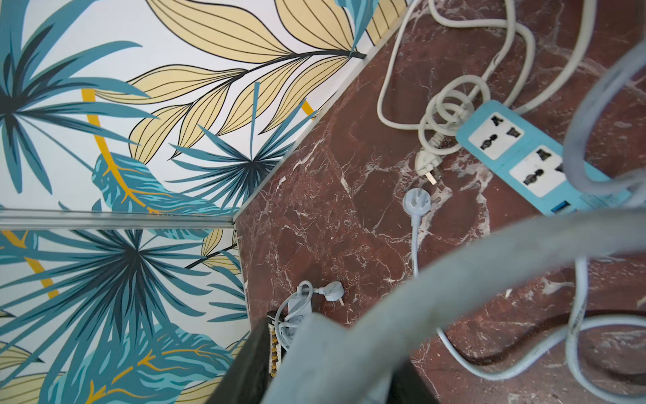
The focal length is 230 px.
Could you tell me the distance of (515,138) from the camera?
0.223 meters

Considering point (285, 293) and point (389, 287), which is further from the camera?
point (285, 293)

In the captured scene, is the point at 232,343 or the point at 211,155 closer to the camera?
the point at 211,155

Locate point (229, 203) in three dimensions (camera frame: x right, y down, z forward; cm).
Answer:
(-29.3, 1.6, 75.9)

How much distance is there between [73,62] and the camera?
0.328m

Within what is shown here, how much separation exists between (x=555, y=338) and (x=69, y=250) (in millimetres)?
905

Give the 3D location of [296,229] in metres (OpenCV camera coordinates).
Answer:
(-0.051, 0.067, 0.540)

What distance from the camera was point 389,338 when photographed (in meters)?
0.084

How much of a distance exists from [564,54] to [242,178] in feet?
2.129

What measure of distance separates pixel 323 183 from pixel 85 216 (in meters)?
0.622

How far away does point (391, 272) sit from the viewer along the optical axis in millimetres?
359

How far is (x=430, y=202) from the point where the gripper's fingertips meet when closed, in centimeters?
27.9

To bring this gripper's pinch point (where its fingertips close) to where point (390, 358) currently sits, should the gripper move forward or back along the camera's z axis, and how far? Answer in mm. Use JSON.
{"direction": "back", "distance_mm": 22}

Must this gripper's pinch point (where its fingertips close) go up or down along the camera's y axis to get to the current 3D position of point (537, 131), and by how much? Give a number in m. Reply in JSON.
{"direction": "up", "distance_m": 0.109}

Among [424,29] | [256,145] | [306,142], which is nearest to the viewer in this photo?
[424,29]

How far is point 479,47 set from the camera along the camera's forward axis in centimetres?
29.5

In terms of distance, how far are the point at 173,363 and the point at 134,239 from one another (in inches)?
12.98

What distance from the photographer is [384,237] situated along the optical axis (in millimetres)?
372

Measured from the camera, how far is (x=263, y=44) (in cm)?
38.4

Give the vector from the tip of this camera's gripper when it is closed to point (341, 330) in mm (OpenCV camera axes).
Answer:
(10, 3, 4)

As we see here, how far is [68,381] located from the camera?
18.12 inches

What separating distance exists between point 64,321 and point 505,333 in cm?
81.1

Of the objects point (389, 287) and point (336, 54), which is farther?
point (336, 54)

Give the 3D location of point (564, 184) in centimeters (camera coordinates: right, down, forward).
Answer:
(22.3, -1.2, 20.4)

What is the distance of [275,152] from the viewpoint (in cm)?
61.3

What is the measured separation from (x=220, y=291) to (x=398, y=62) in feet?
2.467

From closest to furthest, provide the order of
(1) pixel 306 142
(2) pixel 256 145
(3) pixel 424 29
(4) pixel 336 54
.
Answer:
(3) pixel 424 29, (4) pixel 336 54, (1) pixel 306 142, (2) pixel 256 145
